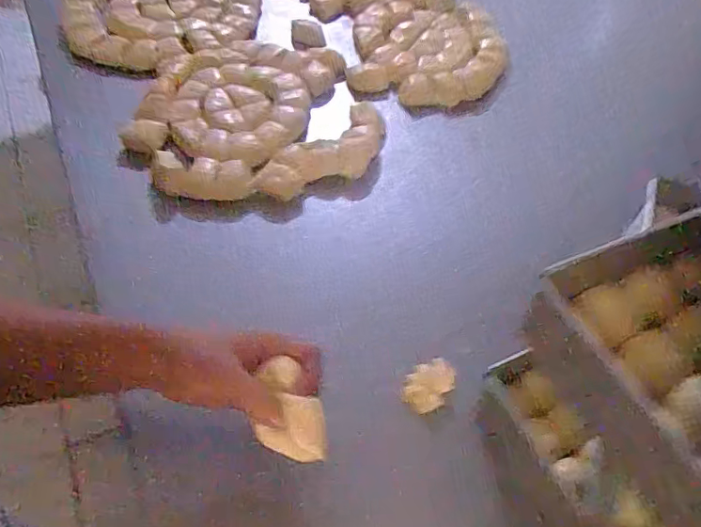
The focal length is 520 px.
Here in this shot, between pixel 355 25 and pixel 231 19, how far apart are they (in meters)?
0.20

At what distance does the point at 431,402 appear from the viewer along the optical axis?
47.2cm

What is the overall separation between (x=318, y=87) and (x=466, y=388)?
49.4cm

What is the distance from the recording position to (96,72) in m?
0.81

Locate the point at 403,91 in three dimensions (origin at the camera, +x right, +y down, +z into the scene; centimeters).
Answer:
(7.8, -25.1, 76.7)

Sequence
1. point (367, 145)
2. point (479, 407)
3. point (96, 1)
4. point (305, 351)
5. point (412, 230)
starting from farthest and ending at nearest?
point (96, 1)
point (367, 145)
point (412, 230)
point (479, 407)
point (305, 351)

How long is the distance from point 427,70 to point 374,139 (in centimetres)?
16.8

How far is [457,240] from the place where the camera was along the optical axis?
585 mm

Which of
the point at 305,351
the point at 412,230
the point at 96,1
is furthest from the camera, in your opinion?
the point at 96,1

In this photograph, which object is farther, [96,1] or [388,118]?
[96,1]

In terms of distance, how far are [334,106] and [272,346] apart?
46.1 centimetres

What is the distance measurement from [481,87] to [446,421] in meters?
0.51

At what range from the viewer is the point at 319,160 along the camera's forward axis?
64.6 centimetres

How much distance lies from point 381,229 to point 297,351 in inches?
10.13

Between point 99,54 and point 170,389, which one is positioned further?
point 99,54

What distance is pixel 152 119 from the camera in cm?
69.0

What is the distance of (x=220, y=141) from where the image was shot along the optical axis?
67.0cm

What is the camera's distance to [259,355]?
0.38 m

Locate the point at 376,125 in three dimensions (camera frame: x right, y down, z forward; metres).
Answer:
(0.035, -0.185, 0.703)

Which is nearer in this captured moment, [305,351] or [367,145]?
[305,351]

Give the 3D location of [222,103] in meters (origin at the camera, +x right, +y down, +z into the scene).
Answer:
(-0.175, -0.218, 0.716)

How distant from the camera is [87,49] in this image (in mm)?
818

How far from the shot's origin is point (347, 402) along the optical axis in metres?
0.48
